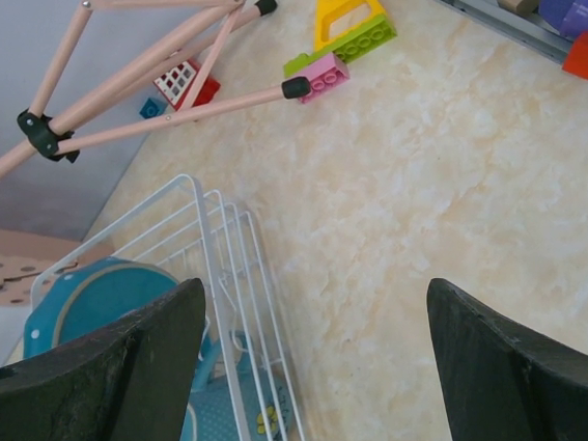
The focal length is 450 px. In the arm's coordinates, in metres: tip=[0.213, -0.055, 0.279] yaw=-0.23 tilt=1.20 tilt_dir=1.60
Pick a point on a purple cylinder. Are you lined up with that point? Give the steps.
Purple cylinder: pixel (585, 6)
Going straight down, the gripper lands at: (501, 320)
Offset right in the picture ≈ 0.095 m
Offset up in the picture ≈ 0.244 m
Picture right, in the arm's axes = (cos(yaw), sin(yaw)) = (cos(-0.23), sin(-0.23)) = (0.974, -0.228)
Picture up, in the arm's axes = (-sin(yaw), cos(yaw)) = (0.228, 0.974)
Move = offset right × picture right + offset up × picture up = 0.095 × (0.974, -0.228) + 0.244 × (0.228, 0.974) = (0.148, 0.216) m
New position = tip + move = (0.213, -0.055) + (0.148, 0.216) = (0.361, 0.161) m
Distance to move = √(0.148² + 0.216²) = 0.262 m
Lined up (within 0.02 m)? 0.262 ≥ 0.02, so no
